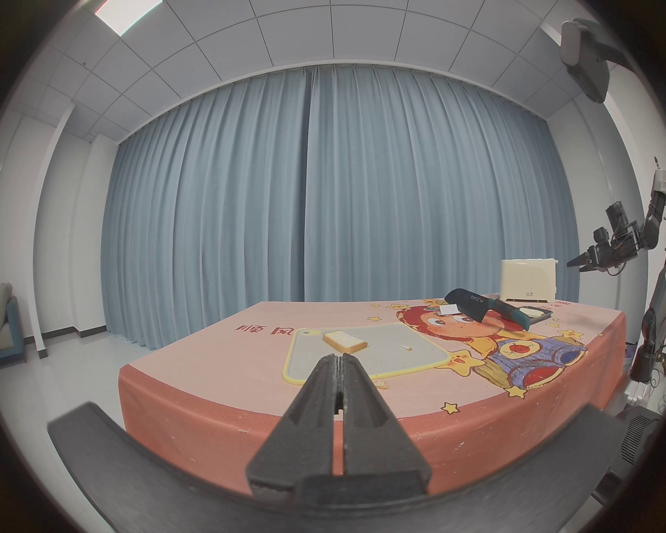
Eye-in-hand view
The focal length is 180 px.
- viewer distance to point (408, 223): 3.9 ft
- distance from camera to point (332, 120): 3.9 ft
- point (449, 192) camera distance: 3.8 ft
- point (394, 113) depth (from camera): 3.9 ft
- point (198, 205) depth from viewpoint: 4.1 ft
